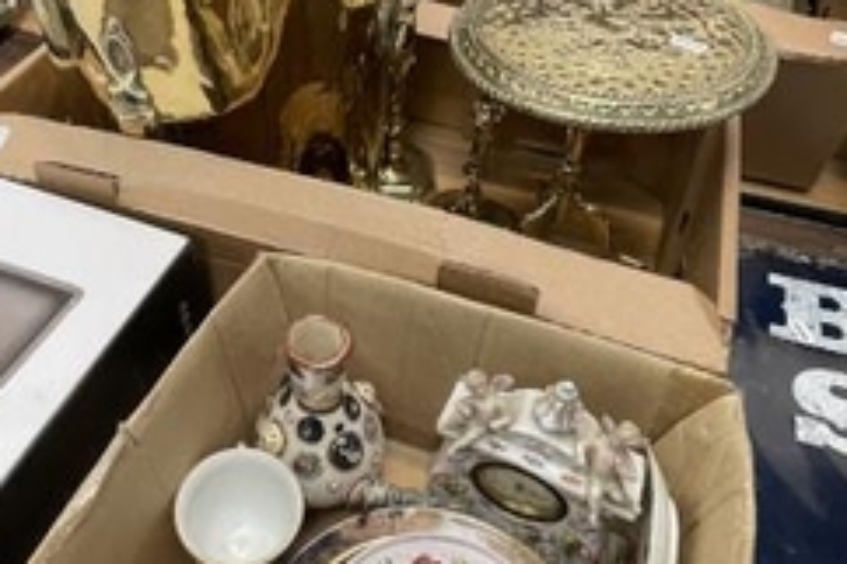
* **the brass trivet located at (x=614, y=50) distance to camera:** 825mm
